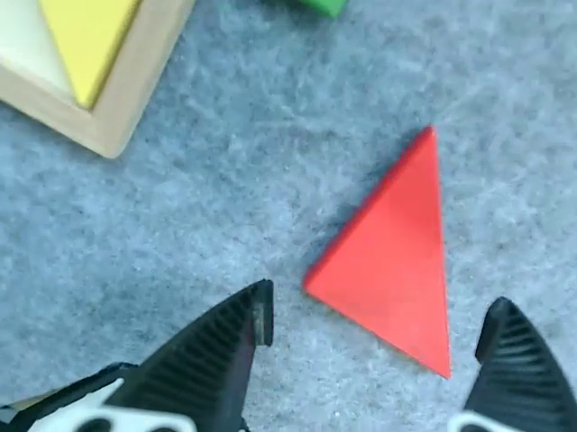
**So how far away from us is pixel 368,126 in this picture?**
Around 12.8 centimeters.

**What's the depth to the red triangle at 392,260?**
The red triangle at 392,260 sits about 13.7 centimeters away.

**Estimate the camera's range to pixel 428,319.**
The depth is 14.6 centimeters.

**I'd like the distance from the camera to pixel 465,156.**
Roughly 13.1 centimeters.

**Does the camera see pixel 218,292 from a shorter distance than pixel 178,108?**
No.

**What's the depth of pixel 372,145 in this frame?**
It's roughly 13.0 centimeters from the lens.

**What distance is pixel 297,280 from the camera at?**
14.6 centimeters.

